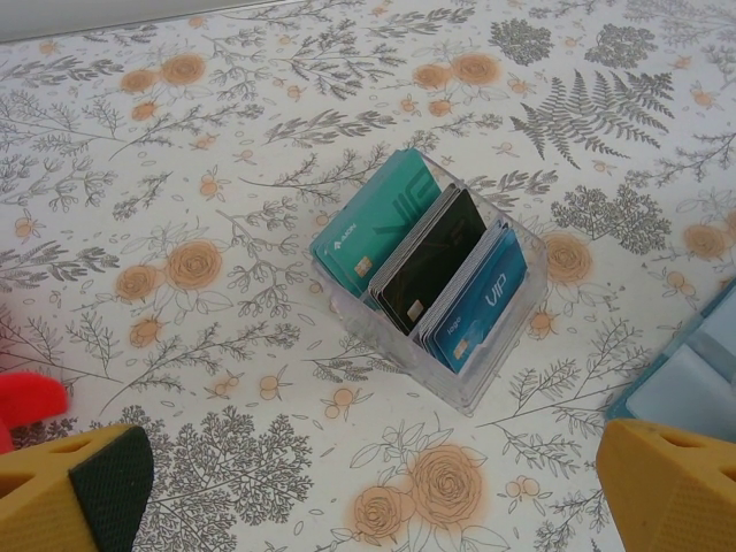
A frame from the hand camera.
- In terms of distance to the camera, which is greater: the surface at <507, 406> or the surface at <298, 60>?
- The surface at <298, 60>, it's more distant.
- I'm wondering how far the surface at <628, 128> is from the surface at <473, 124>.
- Best guess: 5.0 inches.
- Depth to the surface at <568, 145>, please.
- Looks like 14.3 inches.
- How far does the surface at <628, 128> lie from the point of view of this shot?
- It's about 14.6 inches away.
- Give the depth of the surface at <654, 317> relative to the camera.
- Depth: 11.8 inches.
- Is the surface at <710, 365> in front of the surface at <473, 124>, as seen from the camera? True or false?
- True
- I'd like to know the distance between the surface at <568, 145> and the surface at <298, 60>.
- They're about 9.7 inches apart.
